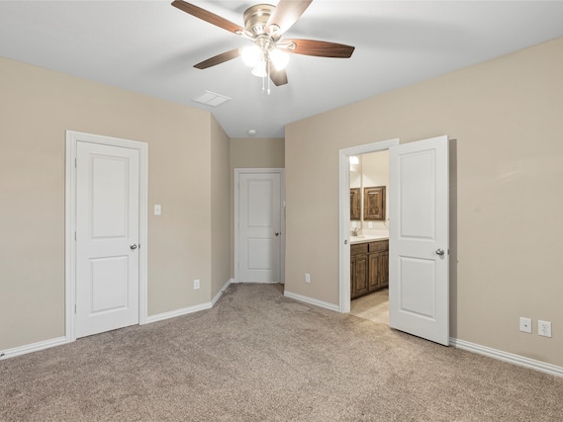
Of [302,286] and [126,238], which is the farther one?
[302,286]

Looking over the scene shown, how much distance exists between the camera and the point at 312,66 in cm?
274

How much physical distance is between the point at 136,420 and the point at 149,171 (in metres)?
2.46

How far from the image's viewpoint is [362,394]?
6.87 feet

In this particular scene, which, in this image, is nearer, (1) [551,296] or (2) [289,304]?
(1) [551,296]

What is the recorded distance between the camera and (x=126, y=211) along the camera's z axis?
10.7 ft

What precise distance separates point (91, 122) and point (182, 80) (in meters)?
1.02

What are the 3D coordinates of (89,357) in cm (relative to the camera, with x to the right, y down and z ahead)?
(-167, 127, 257)

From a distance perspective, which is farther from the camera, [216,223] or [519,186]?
[216,223]

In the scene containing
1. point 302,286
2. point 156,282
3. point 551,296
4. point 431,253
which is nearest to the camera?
point 551,296

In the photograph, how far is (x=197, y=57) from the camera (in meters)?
2.57

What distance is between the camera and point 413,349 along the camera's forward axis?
280 cm

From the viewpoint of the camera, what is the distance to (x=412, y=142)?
10.2ft

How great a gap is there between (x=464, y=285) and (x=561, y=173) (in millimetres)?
1168

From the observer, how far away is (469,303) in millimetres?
2821

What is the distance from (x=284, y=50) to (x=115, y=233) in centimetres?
252

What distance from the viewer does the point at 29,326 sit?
2627 millimetres

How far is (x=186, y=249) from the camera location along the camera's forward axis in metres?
3.74

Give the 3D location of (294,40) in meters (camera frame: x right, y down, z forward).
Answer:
(0.08, -1.07, 1.89)

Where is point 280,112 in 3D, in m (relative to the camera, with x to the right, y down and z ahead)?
(-0.02, -1.30, 3.97)

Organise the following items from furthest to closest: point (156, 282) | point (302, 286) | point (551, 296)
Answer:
point (302, 286)
point (156, 282)
point (551, 296)

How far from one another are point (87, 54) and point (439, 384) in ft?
12.5

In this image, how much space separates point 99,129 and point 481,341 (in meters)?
4.18
